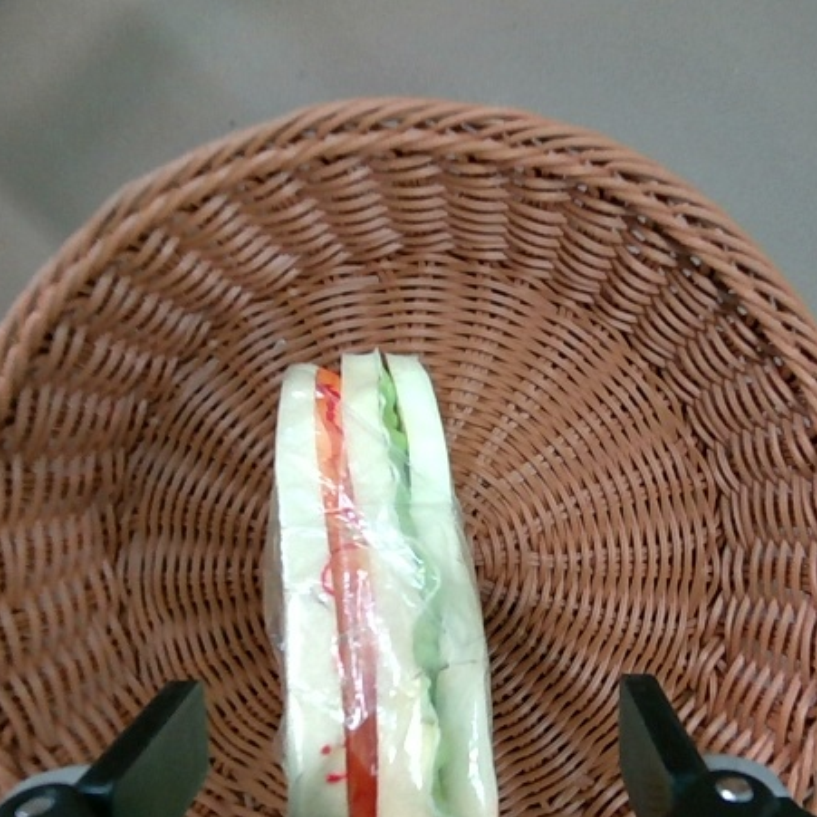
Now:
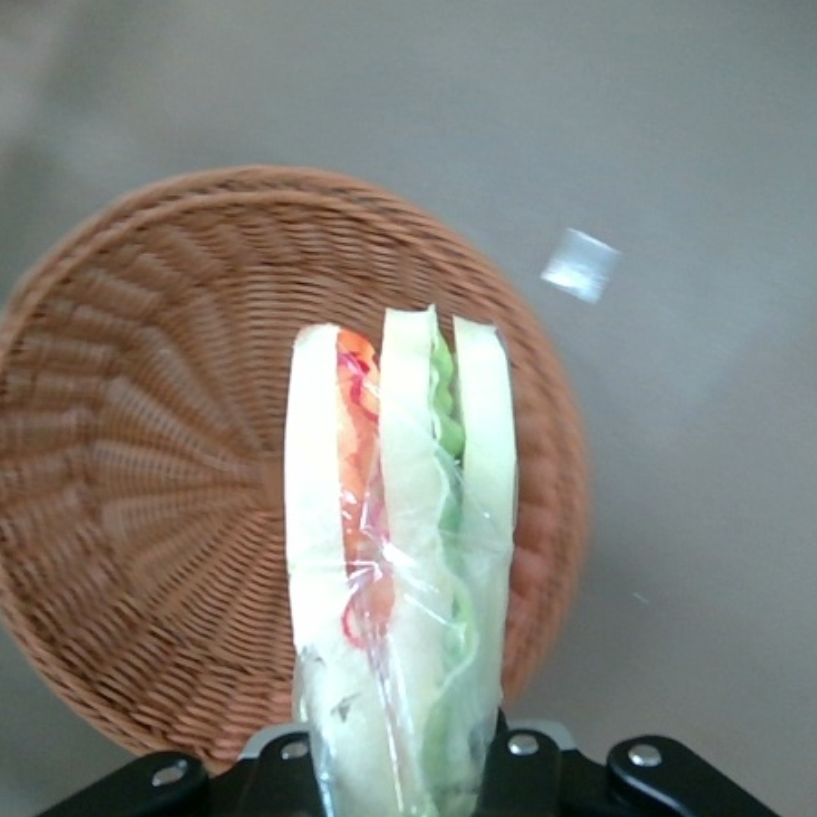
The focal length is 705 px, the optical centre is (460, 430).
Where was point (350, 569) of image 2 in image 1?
moved
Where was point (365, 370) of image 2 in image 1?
moved
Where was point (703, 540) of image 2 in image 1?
out of view
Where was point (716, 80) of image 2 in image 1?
out of view
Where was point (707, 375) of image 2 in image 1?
out of view
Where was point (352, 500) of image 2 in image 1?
moved
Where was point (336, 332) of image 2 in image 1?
moved
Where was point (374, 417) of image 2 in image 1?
moved
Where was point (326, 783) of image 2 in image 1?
on the gripper
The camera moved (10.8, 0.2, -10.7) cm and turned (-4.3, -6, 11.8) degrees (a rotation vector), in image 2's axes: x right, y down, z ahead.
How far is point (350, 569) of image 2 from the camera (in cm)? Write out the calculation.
Same point in image 1: it moved, so can't triangulate
Estimated depth: about 13.4 cm
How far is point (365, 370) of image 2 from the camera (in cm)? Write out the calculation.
Same point in image 1: it moved, so can't triangulate
Estimated depth: about 16.1 cm
